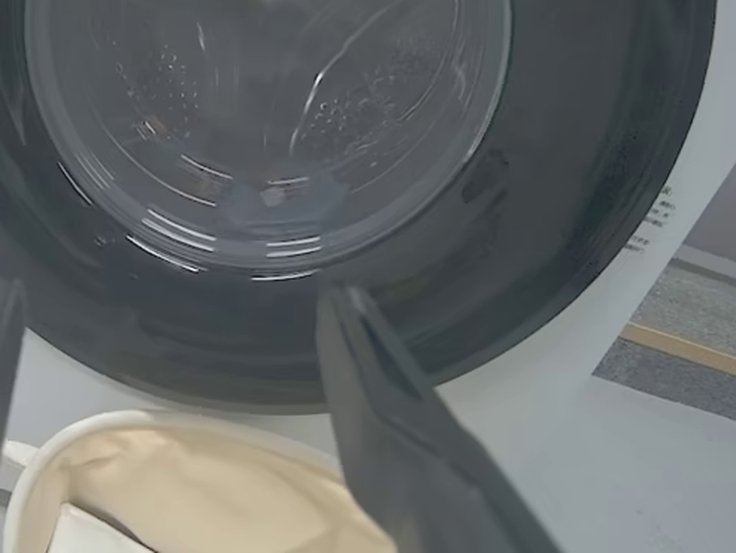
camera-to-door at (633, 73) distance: 427 millimetres.
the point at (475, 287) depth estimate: 496 millimetres.
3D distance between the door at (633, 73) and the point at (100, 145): 335 millimetres.
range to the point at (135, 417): 545 millimetres.
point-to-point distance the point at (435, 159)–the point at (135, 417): 290 millimetres.
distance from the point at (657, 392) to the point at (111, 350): 1087 millimetres.
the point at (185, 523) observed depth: 592 millimetres.
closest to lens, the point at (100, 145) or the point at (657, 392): The point at (100, 145).
